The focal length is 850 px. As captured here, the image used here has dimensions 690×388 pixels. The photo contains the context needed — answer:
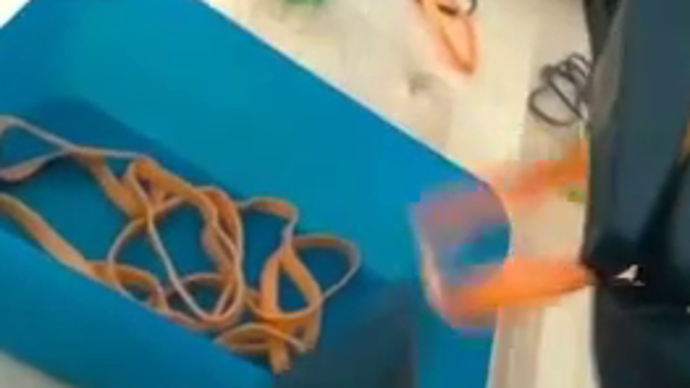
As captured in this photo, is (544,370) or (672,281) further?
(544,370)

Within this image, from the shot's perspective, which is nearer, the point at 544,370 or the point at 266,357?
the point at 266,357

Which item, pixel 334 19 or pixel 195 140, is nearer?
pixel 195 140

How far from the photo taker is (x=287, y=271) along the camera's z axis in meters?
0.34

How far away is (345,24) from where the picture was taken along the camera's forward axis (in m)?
0.46

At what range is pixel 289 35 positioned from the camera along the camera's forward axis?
436 mm

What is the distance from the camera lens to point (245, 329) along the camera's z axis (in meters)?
0.31

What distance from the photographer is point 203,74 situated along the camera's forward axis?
1.078 ft

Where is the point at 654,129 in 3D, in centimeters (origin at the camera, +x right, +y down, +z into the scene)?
(3.5, -0.7, 9.3)

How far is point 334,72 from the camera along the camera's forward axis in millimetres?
435

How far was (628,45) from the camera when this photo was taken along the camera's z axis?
95 millimetres

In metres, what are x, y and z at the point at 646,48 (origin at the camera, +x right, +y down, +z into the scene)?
(0.035, -0.017, 0.094)

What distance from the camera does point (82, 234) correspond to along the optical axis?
308mm

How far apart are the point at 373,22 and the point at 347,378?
1.373 ft

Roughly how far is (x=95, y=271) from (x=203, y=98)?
0.08 meters

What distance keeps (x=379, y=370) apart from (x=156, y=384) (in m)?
0.20

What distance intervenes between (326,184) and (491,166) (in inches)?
5.36

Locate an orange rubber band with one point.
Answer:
(505, 239)
